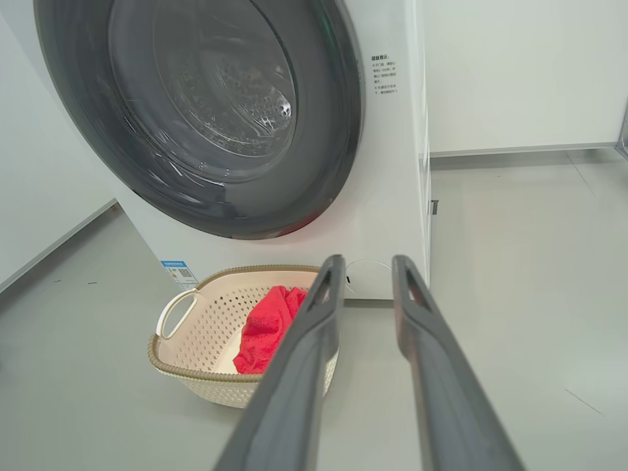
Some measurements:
Could you estimate how far the surface at (386, 215) is from the camera? Roughly is fine. 488 mm.
Give me the direct distance from the surface at (34, 214) to the surface at (60, 141). Roughly is fine. 265 mm.
If you stretched a string from the surface at (305, 98) straight to the surface at (386, 215), how long would it be? Roughly is fine. 204 mm.
For this photo, is the surface at (486, 296) or the surface at (4, 363) closer to the camera? The surface at (486, 296).
Looking at this photo, what's the depth of the surface at (34, 214)? Roughly is fine. 1079 mm.
Compute the depth difference, the surface at (60, 141) minus the surface at (131, 397). Roughly is fine. 536 mm.
Range to the surface at (305, 98)? Roughly is fine. 393 mm.
